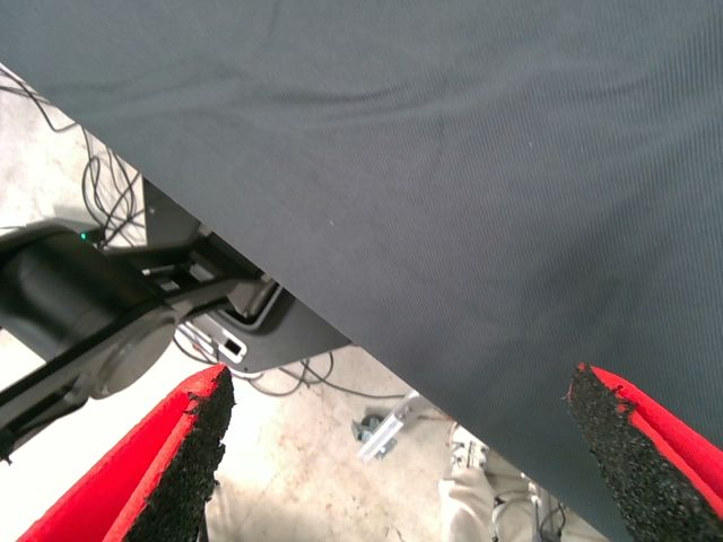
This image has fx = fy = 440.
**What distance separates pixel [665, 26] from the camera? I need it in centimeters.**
12.9

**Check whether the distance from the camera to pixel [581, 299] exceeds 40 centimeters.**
No

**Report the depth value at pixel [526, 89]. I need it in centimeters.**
14.5

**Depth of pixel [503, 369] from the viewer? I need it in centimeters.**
18.1

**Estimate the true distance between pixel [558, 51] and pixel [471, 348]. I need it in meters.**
0.112

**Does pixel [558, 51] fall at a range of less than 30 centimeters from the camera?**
Yes

